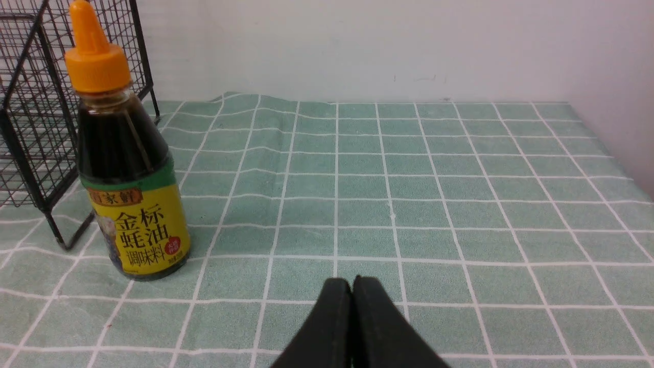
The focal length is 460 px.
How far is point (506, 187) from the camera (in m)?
0.440
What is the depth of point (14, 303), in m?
0.315
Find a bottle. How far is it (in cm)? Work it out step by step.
Position in the image: (128, 180)
Endpoints: (74, 33), (166, 274)
Span in the image = √((166 − 74)² + (274 − 33)²) = 258 px
Physical span ≈ 16.8 cm
Distance from the camera = focal length × physical span ÷ span in the image = 460 × 16.8 ÷ 258 = 30.0 cm
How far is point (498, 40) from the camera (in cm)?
53.9
